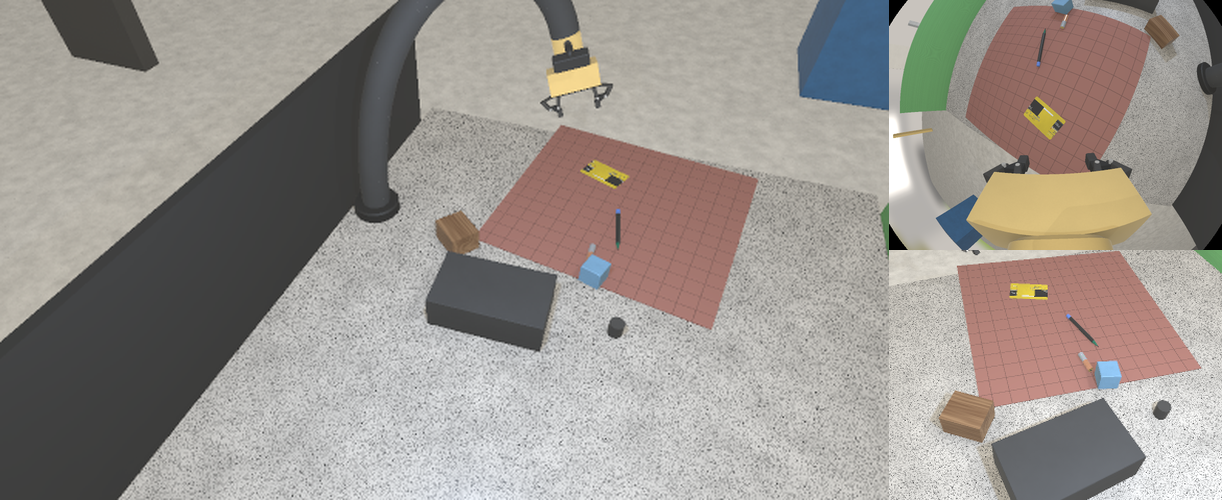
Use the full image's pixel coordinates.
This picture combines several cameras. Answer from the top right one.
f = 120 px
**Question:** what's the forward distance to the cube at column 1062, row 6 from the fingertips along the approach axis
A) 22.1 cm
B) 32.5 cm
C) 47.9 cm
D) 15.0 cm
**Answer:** D

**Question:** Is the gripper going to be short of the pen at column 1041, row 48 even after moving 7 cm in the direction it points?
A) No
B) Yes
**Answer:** B

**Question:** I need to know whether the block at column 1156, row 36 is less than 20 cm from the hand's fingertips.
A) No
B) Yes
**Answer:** A

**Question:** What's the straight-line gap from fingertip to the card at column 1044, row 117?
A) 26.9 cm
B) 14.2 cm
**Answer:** B

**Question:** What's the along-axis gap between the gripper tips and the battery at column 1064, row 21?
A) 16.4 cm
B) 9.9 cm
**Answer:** A

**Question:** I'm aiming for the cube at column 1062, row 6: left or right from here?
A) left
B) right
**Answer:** B

